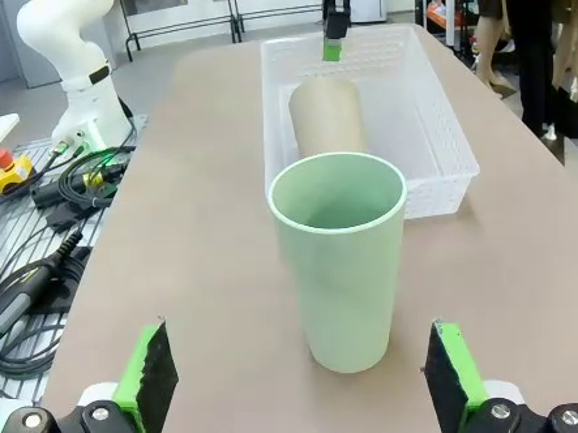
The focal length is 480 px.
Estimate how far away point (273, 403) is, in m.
0.346
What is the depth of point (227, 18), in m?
3.939
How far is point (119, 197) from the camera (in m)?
0.610
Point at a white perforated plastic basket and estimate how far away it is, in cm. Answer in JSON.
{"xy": [415, 131], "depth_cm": 62.7}
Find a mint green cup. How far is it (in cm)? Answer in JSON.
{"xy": [337, 202], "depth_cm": 33.8}
